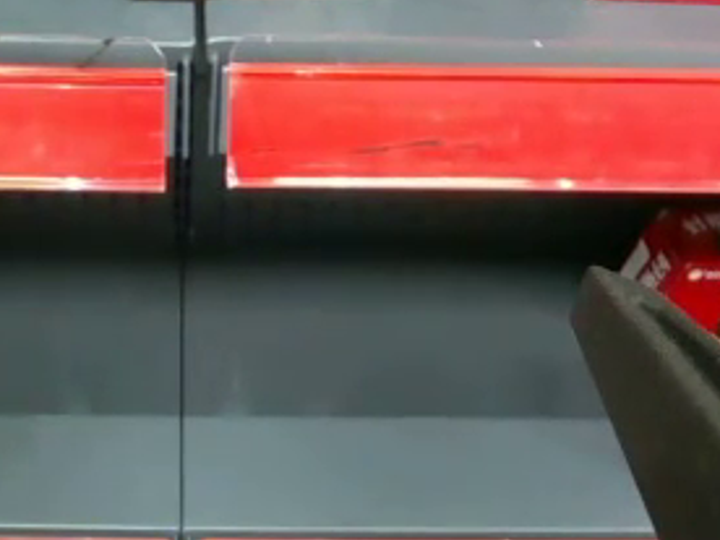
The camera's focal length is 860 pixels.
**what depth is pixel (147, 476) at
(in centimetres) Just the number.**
61.9

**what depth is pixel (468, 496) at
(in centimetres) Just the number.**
66.5

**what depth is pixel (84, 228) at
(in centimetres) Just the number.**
74.2

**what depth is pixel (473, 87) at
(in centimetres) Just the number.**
30.0

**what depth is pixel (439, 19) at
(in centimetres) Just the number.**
30.7

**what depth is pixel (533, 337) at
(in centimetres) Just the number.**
76.9

